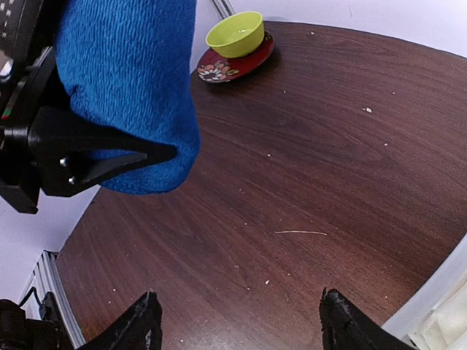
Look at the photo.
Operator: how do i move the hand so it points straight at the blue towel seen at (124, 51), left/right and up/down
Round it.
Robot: 2 in left, 4 in up.
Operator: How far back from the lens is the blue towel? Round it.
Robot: 3 in.
